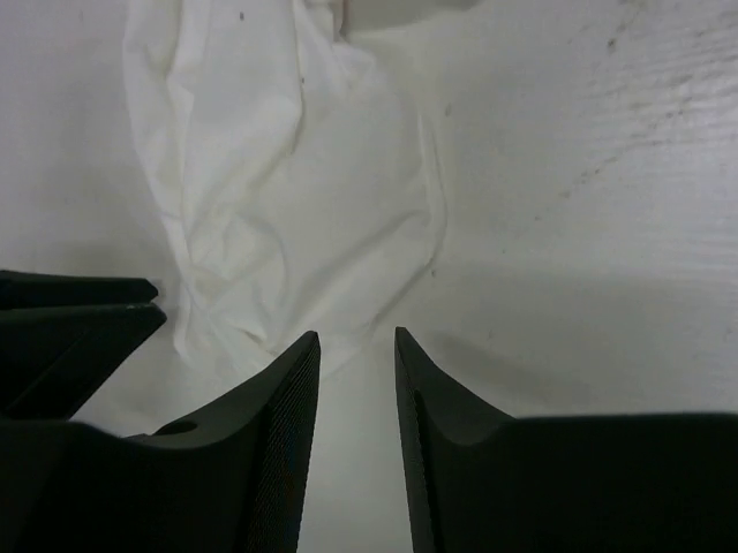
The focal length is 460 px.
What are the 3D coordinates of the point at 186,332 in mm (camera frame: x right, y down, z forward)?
(-118, 33, 288)

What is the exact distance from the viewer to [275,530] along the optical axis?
7.9 centimetres

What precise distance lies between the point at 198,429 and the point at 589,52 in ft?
0.54

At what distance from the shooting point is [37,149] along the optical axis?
0.38 meters

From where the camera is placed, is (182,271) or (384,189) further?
(182,271)

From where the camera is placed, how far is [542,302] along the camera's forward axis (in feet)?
0.56

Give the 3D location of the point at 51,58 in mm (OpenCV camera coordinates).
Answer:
(-249, -173, 349)

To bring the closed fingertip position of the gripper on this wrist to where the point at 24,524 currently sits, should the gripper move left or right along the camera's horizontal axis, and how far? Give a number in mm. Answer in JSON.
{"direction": "left", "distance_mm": 18}

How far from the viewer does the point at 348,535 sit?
23.2cm

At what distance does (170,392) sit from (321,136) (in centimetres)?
20.3

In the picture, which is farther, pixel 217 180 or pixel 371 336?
pixel 217 180

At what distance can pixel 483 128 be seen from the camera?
6.88 inches

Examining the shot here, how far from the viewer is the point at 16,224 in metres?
0.41

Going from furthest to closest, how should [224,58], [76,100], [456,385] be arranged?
[76,100]
[224,58]
[456,385]

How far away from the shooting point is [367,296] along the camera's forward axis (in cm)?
21.1

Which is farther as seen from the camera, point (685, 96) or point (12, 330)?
point (12, 330)

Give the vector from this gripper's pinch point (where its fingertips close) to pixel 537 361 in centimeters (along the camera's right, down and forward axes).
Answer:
(6.9, 1.1, 2.3)

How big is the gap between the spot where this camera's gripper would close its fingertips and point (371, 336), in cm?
6.4

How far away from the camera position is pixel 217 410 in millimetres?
85

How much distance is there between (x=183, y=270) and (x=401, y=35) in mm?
188

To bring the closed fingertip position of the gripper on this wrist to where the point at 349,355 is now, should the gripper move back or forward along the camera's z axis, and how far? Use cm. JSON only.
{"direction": "forward", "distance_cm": 7.1}

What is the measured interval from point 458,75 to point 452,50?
10mm

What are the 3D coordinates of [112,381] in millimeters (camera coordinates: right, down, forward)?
(-198, 78, 344)

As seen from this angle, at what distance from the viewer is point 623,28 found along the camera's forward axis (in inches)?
5.80

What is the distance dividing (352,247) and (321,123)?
6.1 cm

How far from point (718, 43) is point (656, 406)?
116 mm

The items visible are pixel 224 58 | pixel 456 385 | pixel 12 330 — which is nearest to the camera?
pixel 456 385
